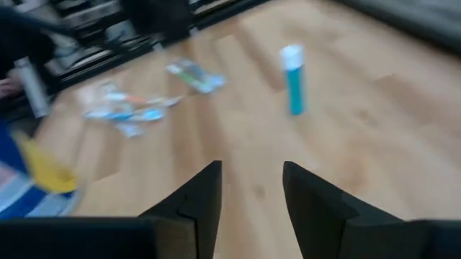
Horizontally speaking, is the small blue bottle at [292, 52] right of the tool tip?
yes
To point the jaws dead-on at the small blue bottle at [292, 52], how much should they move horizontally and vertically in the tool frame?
right by 0.059 metres; up by 0.045 metres
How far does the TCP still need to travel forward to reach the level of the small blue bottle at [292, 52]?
approx. 0.186 metres
